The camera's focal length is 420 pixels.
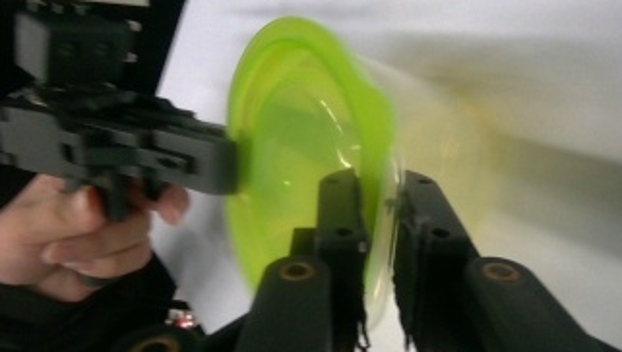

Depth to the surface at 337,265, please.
roughly 3.0 inches
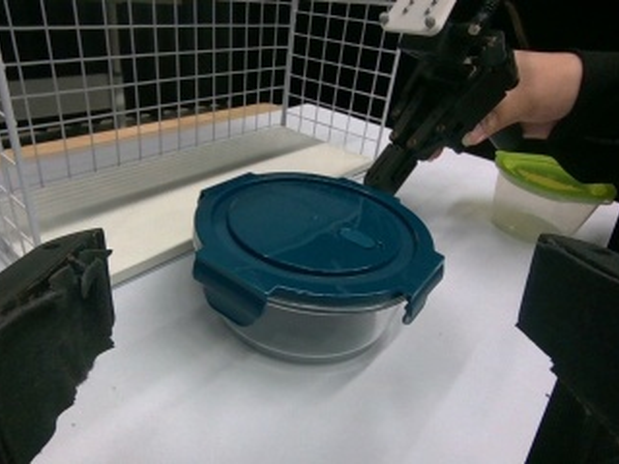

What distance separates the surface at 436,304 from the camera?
roughly 12.7 inches
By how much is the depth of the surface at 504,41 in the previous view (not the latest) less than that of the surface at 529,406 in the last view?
3.6 inches
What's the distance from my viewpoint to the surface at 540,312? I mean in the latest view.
roughly 3.4 inches
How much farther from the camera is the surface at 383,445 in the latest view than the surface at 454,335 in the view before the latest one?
5.6 inches
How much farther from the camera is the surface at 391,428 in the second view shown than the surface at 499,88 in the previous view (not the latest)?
2.7 inches
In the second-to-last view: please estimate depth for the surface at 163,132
roughly 7.7 inches
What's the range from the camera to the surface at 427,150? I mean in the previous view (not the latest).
roughly 6.7 inches
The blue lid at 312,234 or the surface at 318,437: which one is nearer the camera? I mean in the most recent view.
the surface at 318,437
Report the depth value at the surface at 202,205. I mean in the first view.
roughly 13.8 inches
